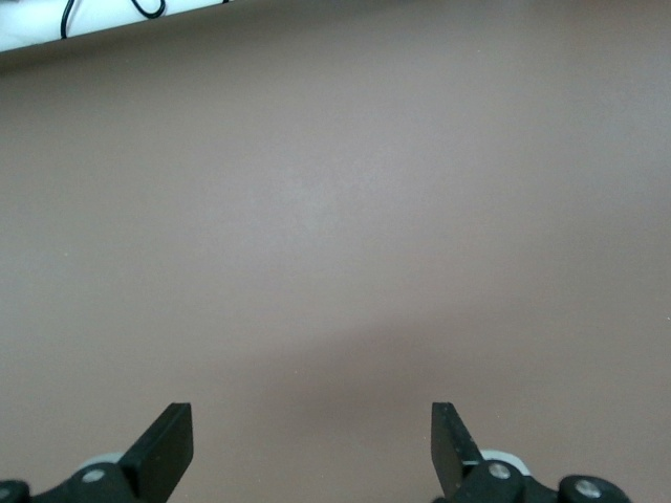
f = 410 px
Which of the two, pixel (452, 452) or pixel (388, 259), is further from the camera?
It would be pixel (388, 259).
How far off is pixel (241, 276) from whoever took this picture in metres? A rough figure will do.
Around 0.55 m.
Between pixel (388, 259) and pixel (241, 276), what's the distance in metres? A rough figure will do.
I'd say 0.20 m.
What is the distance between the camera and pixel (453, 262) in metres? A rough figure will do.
Pixel (453, 262) sits about 0.55 m away.
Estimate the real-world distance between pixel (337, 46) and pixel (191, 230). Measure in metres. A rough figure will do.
0.32 m or so.
